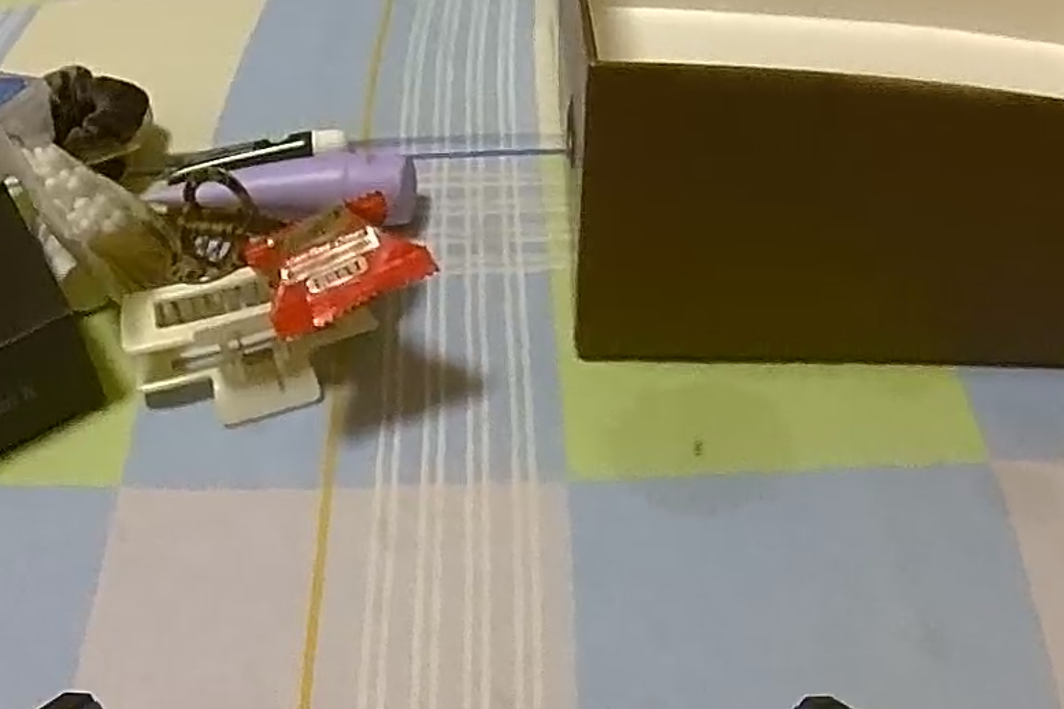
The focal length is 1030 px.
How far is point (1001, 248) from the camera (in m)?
0.295
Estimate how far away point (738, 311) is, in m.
0.328
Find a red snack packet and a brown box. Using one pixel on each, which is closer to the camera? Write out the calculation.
Red snack packet: at (330, 262), depth ≈ 30.5 cm
Brown box: at (894, 95), depth ≈ 25.3 cm
Depths: 25.3 < 30.5
Closer: brown box
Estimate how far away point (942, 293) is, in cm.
31.4
